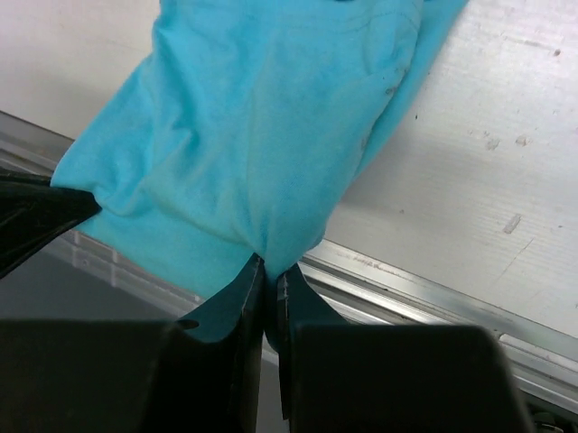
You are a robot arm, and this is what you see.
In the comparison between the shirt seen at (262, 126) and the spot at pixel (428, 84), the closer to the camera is the shirt seen at (262, 126).
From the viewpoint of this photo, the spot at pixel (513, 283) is 23 centimetres away.
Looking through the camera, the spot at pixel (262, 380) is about 34 centimetres away.
